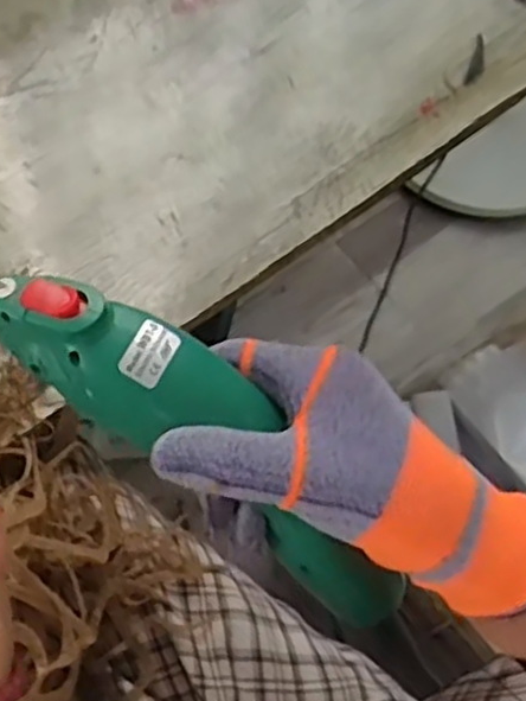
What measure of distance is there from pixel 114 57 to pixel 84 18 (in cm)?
4.8

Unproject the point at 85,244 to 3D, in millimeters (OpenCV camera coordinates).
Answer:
(-120, -69, 570)

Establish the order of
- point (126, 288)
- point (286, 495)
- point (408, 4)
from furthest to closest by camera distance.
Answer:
1. point (408, 4)
2. point (126, 288)
3. point (286, 495)

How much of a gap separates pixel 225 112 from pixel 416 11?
184 mm

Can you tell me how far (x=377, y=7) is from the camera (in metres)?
0.718

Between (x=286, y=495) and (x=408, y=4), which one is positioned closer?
(x=286, y=495)

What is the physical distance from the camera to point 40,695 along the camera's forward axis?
38.9 cm

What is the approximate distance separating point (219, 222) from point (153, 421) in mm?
306

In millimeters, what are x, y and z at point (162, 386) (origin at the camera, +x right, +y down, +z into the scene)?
(-37, 13, 304)

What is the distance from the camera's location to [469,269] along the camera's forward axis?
1270 millimetres

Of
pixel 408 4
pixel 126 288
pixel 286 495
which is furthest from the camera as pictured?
pixel 408 4

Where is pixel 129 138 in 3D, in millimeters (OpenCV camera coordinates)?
(-96, -147, 615)

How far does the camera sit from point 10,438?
0.483 m

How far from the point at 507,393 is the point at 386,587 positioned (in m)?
0.630

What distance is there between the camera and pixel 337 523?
305 millimetres

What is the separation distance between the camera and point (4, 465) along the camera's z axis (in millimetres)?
479

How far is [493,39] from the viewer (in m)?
0.699

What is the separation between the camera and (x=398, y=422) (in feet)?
1.036

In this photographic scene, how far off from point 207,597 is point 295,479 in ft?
0.726

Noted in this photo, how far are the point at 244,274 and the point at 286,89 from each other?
0.548ft

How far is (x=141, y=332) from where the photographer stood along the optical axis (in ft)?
1.005

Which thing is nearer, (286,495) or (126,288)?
(286,495)
